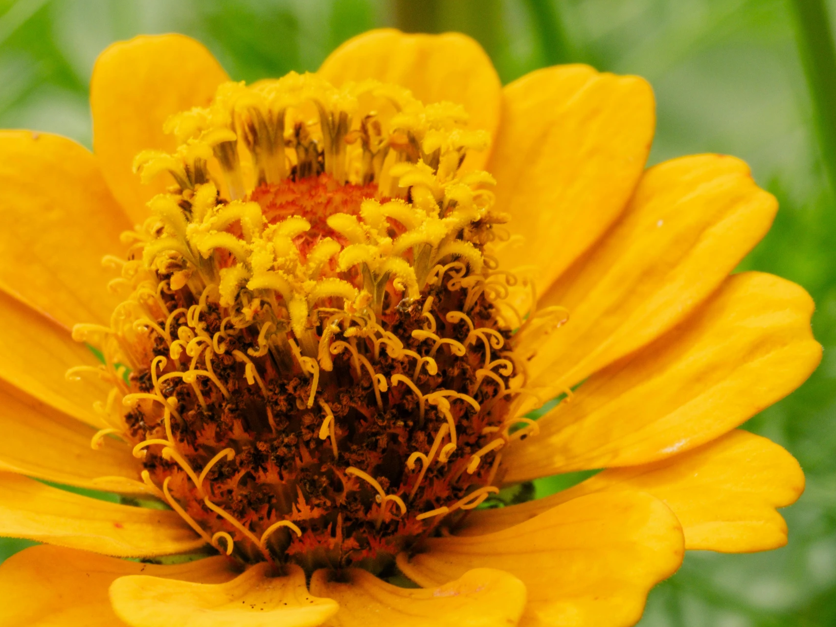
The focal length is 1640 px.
What's the camera's distance to the orange and brown flower core at 317,326? A rough figure will do. Tell me briefly. 9 cm, roughly.
Let me know the depth of the point at 606,370. A rough figure will do. Tell me briefly. About 9 cm from the camera.
How far is the orange petal at 694,495 from where the picture was taken? A rough figure will do. Tell me briefly. Maybe 8 cm.
How much distance separates the camera from the yellow petal at 20,509? A rough figure will do. Tell me briefly. Roughly 8 cm.
From the camera, how far is the point at 417,446? A rough figure will do. Tell me briefly. About 9 cm from the camera.
Between the point at 606,370 and the point at 633,219, how far is it? A rough figure will do. Tell me briefly. 1 cm
